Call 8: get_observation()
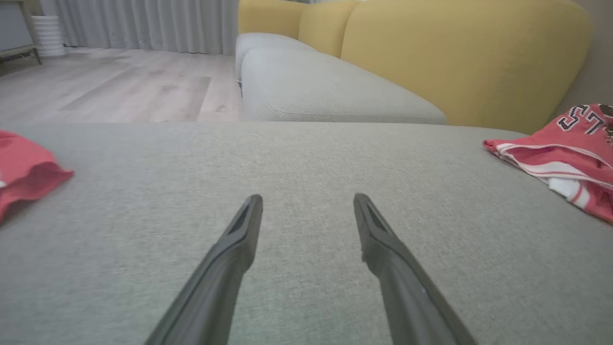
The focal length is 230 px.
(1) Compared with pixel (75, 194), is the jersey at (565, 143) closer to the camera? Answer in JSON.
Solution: {"estimate": false}
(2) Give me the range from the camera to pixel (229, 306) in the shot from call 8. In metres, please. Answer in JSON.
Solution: {"estimate_m": 0.07}
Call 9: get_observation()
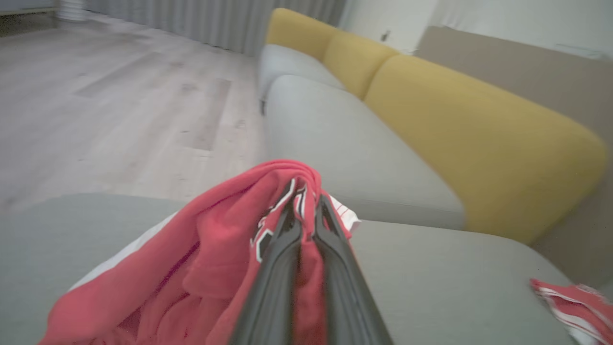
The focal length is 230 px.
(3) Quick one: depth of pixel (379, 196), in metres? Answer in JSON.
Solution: {"estimate_m": 0.62}
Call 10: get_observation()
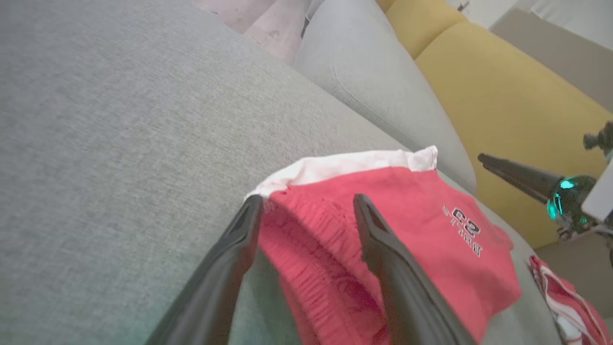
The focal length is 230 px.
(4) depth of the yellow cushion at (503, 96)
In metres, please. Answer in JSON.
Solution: {"estimate_m": 0.79}
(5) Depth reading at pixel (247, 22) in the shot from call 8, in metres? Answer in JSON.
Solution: {"estimate_m": 2.36}
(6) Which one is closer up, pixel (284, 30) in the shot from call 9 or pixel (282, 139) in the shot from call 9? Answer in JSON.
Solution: {"estimate": "pixel (282, 139) in the shot from call 9"}
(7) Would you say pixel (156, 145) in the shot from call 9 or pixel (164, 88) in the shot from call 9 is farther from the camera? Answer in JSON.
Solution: {"estimate": "pixel (164, 88) in the shot from call 9"}
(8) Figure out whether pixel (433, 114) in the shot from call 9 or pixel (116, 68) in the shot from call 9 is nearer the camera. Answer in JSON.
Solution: {"estimate": "pixel (433, 114) in the shot from call 9"}
